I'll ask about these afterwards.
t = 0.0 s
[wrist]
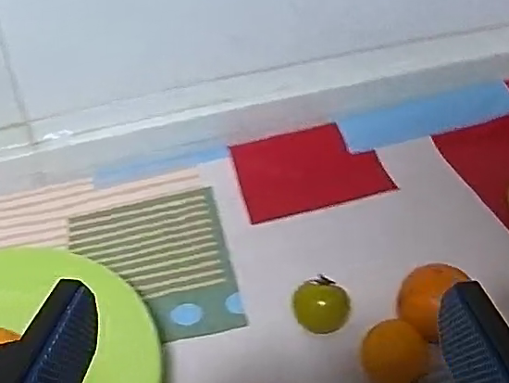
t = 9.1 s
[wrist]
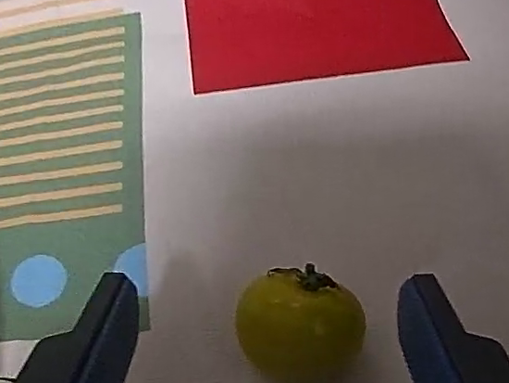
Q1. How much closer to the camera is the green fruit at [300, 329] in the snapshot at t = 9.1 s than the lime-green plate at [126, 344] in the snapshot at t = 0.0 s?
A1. 156mm

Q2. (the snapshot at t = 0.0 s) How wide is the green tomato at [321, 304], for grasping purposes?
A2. About 30mm

